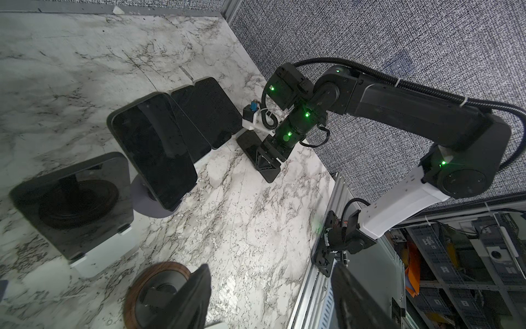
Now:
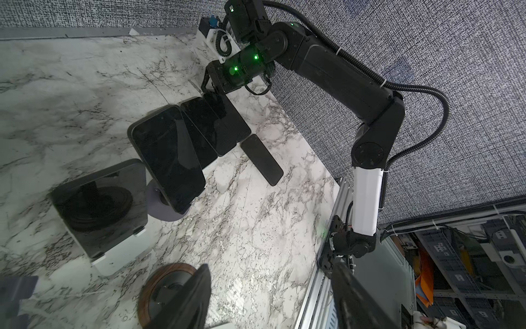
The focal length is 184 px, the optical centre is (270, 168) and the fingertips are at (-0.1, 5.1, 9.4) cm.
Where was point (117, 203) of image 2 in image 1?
[100, 198]
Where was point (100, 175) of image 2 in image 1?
[82, 167]
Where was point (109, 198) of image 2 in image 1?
[92, 192]
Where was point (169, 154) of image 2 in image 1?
[157, 146]
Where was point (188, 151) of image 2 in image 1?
[178, 143]
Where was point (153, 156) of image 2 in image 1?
[138, 148]
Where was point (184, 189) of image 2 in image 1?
[174, 184]
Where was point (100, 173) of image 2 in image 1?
[80, 165]
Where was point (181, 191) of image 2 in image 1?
[171, 186]
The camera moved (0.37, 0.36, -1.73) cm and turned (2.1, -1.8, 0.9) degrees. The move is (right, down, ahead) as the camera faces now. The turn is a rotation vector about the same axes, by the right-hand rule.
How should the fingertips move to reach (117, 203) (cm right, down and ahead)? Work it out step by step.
Same point in image 1: (100, 198)
Lens distortion: small
Without the rotation = (100, 198) rotated by (-2.1, 1.8, -0.9) degrees = (110, 207)
Parallax in x = 110 - 117 = -7 px, too small to triangulate
Estimated depth ≈ 20.1 cm
Right of the camera ≈ -16.8 cm
Down from the camera ≈ 3.5 cm
From the fingertips = (right, down, depth) - fingertips = (-16.8, 3.5, 20.1) - (-0.1, 5.1, 9.4) = (-16.7, -1.6, 10.7) cm
Would the fingertips close on that exact spot? no
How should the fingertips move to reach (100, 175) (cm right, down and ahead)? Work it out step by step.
Same point in image 1: (82, 167)
Lens distortion: small
Without the rotation = (82, 167) rotated by (-2.1, 1.8, -0.9) degrees = (93, 176)
Parallax in x = 93 - 100 = -7 px, too small to triangulate
Estimated depth ≈ 16.3 cm
Right of the camera = (x - centre x) · depth / focal length = (100 - 270) · 16.3 / 184 = -15.1 cm
Down from the camera = (y - centre y) · depth / focal length = (175 - 168) · 16.3 / 184 = 0.6 cm
From the fingertips = (right, down, depth) - fingertips = (-15.1, 0.6, 16.3) - (-0.1, 5.1, 9.4) = (-15.0, -4.5, 6.9) cm
Would the fingertips close on that exact spot? no
